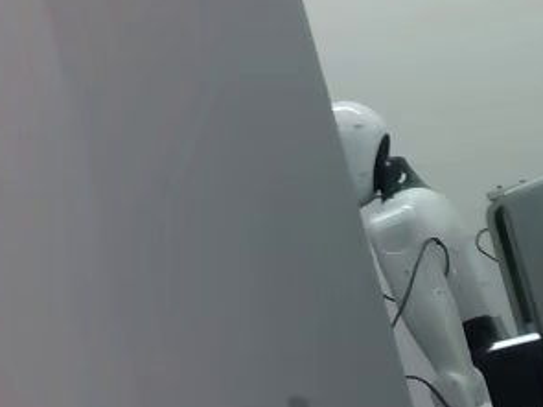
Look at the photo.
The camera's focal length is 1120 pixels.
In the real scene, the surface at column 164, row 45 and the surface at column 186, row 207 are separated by 16 cm, point to point.
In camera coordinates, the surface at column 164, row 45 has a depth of 101 cm.
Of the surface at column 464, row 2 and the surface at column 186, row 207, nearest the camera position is the surface at column 186, row 207.
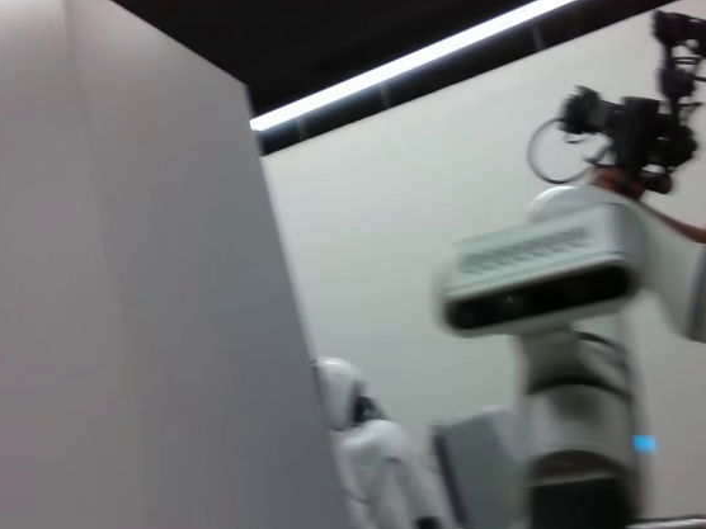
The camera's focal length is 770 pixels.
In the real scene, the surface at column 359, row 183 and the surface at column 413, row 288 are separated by 49 cm, point to point.
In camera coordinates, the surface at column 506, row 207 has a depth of 273 cm.
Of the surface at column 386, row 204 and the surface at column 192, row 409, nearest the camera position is the surface at column 192, row 409.
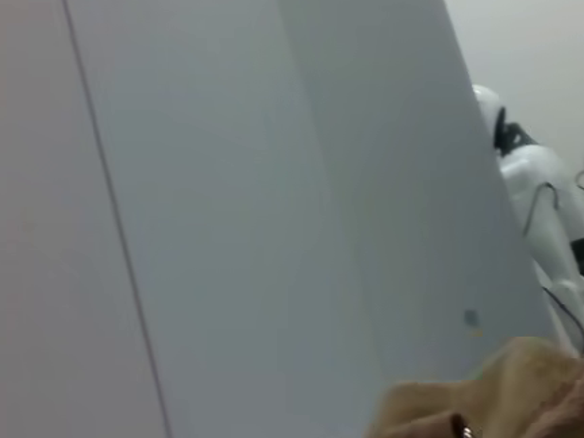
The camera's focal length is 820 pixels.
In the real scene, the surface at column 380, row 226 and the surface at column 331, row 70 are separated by 21 cm, point to point.
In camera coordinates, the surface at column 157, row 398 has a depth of 61 cm.
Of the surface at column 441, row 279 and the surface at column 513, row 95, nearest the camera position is the surface at column 441, row 279.
